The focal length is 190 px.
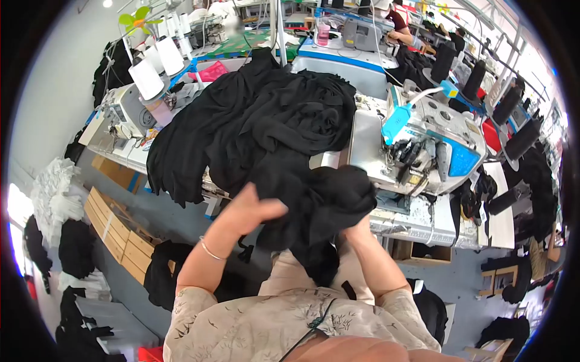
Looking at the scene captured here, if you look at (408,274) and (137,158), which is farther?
(408,274)

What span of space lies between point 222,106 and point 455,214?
2.808 ft

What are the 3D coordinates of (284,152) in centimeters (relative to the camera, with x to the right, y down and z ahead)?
(-2.1, -8.2, 47.9)

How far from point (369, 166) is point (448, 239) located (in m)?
0.367

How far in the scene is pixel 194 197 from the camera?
52.4 centimetres

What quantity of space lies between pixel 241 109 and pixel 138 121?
0.496 metres

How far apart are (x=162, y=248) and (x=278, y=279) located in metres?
0.628

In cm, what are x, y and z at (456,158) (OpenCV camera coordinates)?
(38.2, -6.0, 30.0)

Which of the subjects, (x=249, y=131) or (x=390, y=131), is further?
(x=249, y=131)

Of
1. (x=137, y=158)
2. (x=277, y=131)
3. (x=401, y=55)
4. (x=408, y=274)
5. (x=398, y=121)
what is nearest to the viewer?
(x=398, y=121)

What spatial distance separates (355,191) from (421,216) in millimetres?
326

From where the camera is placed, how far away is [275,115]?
54.4 centimetres

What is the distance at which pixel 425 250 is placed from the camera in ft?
3.031

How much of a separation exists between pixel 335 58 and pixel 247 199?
96.5cm

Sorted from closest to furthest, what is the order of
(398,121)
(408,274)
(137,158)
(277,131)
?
(398,121), (277,131), (137,158), (408,274)

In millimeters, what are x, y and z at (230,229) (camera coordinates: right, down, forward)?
(-98, 73, 276)

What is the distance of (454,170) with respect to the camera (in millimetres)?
325

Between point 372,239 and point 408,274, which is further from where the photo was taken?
point 408,274

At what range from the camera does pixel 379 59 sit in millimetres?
809

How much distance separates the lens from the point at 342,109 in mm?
562

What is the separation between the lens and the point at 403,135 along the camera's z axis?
330mm

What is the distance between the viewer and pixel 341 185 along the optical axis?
28.1 cm

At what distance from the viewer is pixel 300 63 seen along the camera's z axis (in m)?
0.872
